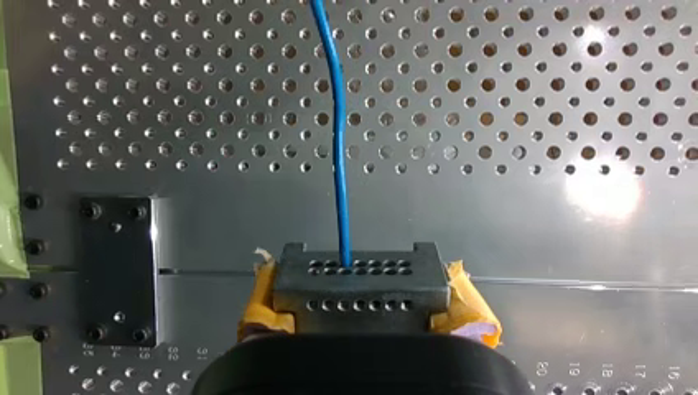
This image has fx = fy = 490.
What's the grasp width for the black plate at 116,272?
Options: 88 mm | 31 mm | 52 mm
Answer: 52 mm
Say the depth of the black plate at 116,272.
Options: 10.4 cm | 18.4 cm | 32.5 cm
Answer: 32.5 cm
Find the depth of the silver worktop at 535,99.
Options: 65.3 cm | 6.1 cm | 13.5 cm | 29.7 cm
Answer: 29.7 cm
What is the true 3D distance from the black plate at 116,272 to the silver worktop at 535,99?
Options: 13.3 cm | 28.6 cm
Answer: 28.6 cm
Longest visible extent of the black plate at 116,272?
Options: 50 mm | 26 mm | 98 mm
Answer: 98 mm
